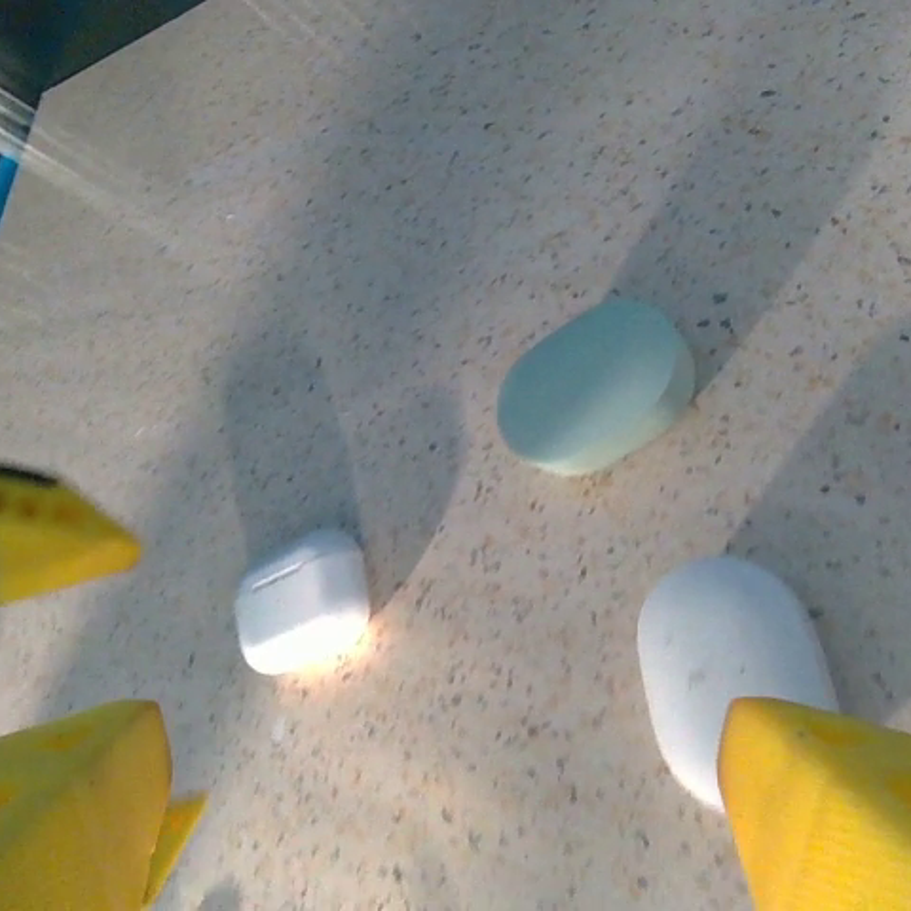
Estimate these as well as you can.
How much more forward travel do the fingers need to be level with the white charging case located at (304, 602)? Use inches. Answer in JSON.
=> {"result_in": 5.7}
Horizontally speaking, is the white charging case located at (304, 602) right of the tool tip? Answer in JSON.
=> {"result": false}
